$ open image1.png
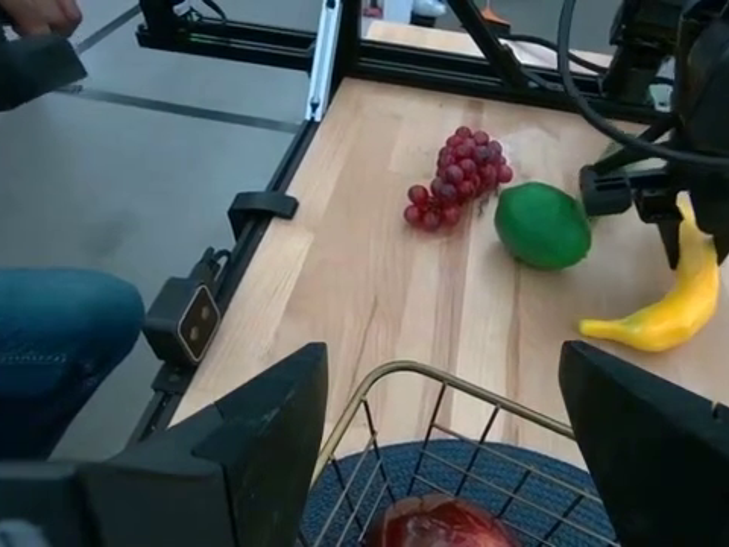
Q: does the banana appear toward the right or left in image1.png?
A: Right
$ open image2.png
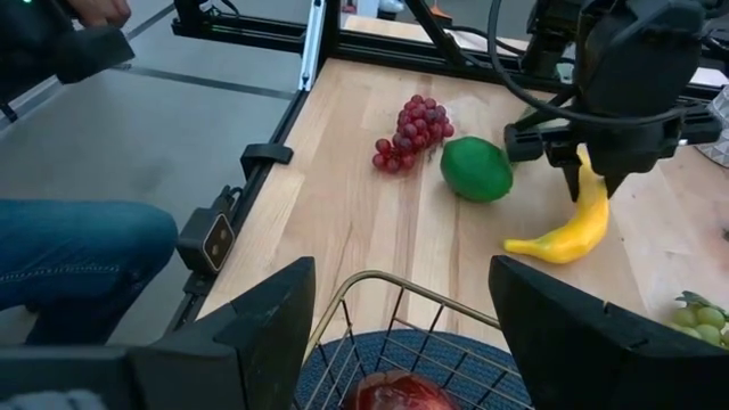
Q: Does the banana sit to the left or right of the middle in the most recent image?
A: Right
